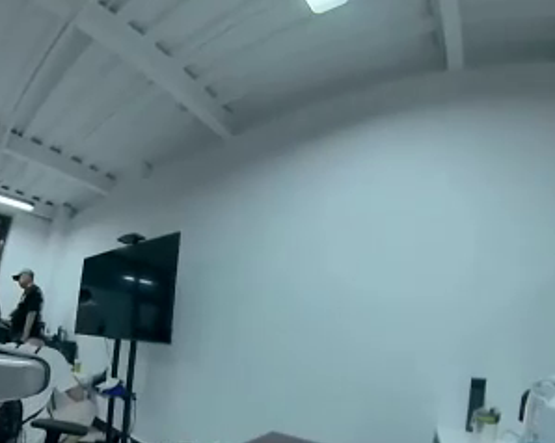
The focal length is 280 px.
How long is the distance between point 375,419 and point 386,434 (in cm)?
8.5

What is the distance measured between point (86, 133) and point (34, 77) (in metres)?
0.79

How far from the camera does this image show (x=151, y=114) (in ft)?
7.34

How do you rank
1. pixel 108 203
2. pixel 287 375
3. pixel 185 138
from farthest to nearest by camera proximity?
pixel 108 203 > pixel 185 138 > pixel 287 375

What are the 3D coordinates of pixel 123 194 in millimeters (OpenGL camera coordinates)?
(-1650, 369, -2854)

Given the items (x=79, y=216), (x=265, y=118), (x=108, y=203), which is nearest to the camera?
(x=265, y=118)

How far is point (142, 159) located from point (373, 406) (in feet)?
9.49

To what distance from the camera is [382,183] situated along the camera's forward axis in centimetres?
157.6

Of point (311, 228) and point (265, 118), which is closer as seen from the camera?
point (311, 228)

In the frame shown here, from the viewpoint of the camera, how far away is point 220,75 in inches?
77.96

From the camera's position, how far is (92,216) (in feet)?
10.11

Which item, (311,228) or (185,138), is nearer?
(311,228)

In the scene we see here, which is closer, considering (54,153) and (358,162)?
(358,162)

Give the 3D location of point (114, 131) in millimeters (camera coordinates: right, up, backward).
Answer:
(-1427, 908, -2354)

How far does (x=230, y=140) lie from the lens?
230.0cm

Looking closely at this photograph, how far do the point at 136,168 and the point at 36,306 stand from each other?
192.6 cm

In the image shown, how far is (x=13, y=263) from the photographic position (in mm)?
2743

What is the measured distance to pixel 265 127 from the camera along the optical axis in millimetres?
2160

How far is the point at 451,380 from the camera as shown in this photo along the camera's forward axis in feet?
3.44

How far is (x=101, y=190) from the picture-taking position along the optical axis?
2.85 meters

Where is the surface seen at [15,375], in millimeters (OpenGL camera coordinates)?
(-151, -82, -101)

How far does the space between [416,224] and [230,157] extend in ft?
4.61

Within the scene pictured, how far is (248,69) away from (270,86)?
211mm
